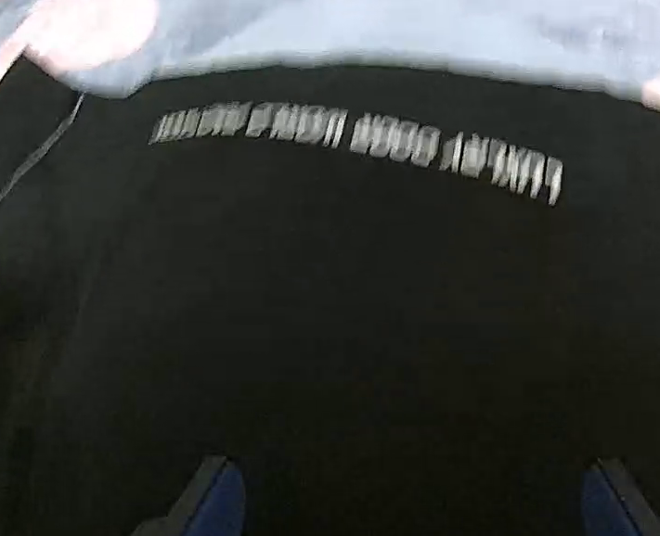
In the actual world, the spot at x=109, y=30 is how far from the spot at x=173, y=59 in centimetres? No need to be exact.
11

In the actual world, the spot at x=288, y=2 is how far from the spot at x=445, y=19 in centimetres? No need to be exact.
13

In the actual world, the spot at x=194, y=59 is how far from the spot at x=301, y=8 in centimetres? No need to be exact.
9

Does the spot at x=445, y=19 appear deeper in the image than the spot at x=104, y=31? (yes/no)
No.

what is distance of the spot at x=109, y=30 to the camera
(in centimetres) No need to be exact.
49

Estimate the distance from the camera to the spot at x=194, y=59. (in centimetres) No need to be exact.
44

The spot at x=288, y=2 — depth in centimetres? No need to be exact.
44

